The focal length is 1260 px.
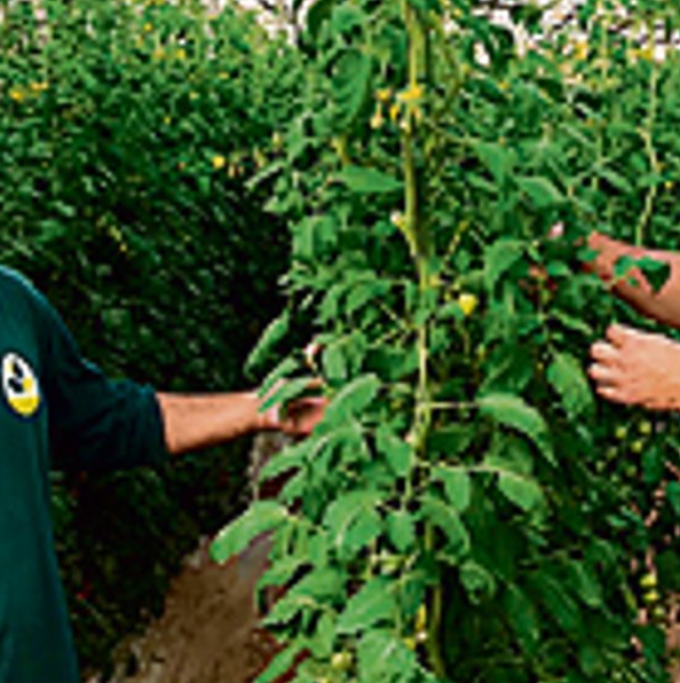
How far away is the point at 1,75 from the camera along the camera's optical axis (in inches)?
120

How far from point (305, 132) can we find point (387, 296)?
0.88ft

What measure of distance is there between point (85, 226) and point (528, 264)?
1.93 m

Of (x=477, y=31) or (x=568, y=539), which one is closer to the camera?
(x=477, y=31)

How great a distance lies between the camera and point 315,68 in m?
1.67

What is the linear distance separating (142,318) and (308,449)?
2.36 meters

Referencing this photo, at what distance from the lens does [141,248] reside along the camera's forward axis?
358cm

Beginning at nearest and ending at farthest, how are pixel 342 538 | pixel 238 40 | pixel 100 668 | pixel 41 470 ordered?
pixel 342 538
pixel 41 470
pixel 100 668
pixel 238 40

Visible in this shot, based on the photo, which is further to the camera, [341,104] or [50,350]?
[50,350]

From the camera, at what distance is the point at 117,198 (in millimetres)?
3666

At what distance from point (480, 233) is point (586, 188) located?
420mm

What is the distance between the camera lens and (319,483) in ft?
5.51

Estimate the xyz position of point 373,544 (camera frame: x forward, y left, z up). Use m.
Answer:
(1.69, -0.05, -0.27)

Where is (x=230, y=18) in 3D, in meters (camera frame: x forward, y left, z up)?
(5.89, 0.52, 1.52)

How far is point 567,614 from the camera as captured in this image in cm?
170

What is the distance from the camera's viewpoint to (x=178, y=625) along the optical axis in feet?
14.2

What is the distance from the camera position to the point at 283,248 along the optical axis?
576 centimetres

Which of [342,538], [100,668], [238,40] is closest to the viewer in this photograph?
[342,538]

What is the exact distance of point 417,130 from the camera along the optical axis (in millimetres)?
1627

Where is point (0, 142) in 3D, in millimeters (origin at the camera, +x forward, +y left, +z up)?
(3000, 804, 473)

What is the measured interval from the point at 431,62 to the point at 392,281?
0.93 feet

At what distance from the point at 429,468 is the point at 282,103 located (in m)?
3.81

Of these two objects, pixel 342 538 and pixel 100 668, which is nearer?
pixel 342 538
